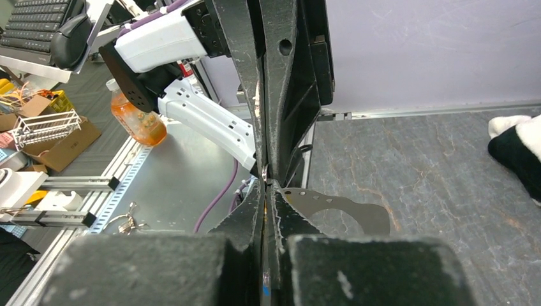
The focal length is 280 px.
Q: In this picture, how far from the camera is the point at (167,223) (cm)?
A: 59.9 centimetres.
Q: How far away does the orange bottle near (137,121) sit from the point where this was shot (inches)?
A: 28.6 inches.
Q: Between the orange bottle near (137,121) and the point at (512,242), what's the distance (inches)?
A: 31.9 inches.
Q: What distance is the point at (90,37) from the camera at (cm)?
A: 45.4 centimetres.
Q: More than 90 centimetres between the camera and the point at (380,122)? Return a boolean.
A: False
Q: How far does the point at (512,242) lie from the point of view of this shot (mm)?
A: 410 millimetres.
